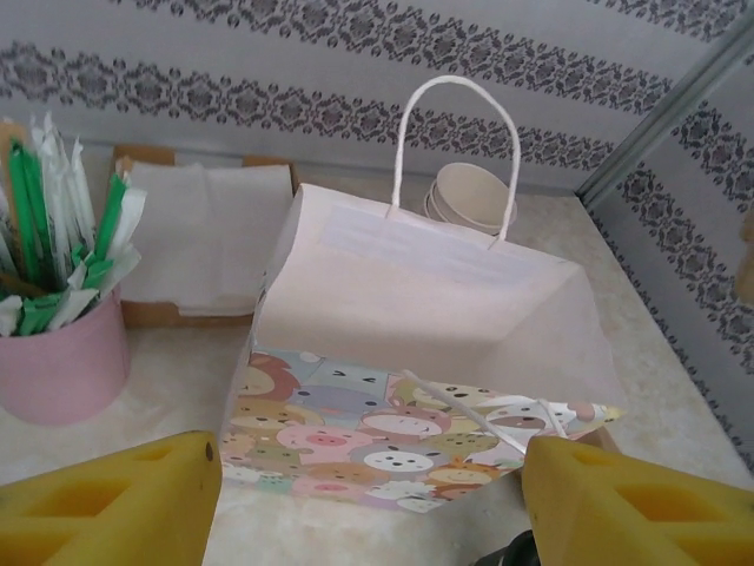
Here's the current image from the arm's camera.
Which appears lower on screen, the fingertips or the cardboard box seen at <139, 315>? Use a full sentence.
In the photo, the fingertips appear lower than the cardboard box seen at <139, 315>.

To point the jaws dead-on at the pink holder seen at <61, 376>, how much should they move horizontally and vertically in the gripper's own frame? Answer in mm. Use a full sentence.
The sideways and vertical offset from the gripper's axis to the pink holder seen at <61, 376> is 225 millimetres to the left and 133 millimetres down.

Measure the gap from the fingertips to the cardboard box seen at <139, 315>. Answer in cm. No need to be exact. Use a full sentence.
The distance from the fingertips to the cardboard box seen at <139, 315> is 41 centimetres.

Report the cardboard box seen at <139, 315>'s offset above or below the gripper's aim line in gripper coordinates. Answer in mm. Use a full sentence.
For the arm to point straight at the cardboard box seen at <139, 315>, its up/down shift in the gripper's frame is 147 millimetres down.

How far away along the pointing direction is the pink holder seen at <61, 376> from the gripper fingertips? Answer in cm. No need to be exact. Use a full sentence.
In the pointing direction, the distance still to close between the jaws and the pink holder seen at <61, 376> is 20 centimetres.

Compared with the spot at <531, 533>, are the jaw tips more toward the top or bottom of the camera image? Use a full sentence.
The jaw tips are nearer the top of the camera image than the spot at <531, 533>.

